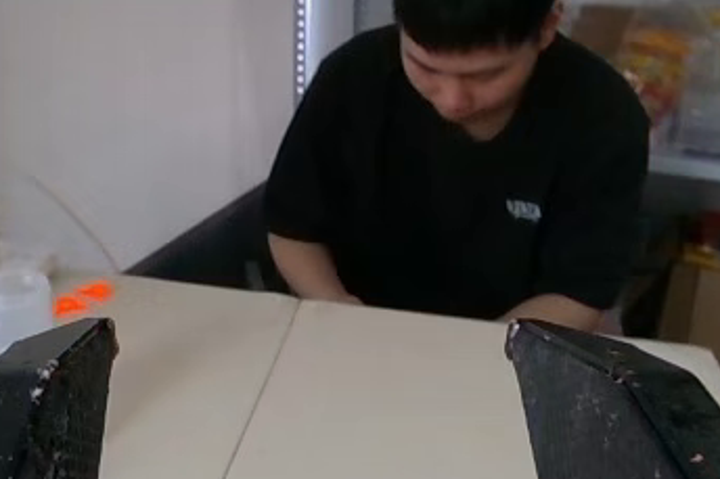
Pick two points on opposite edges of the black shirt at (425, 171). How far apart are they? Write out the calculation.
Actual size ≈ 46.3 cm
Edge pixels: (274, 164), (644, 183)
Apparent size = sqrt((644 - 274)^2 + (183 - 164)^2) = 370 px
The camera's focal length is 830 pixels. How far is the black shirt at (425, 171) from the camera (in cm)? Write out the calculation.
Distance from the camera = focal length * actual size / apparent size = 830 * 46.3 / 370 = 103.9 cm
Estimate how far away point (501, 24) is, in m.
0.826
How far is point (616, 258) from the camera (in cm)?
101.8
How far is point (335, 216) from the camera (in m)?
1.111
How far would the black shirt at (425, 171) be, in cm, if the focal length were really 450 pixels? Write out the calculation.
Distance from the camera = focal length * actual size / apparent size = 450 * 46.3 / 370 = 56.3 cm
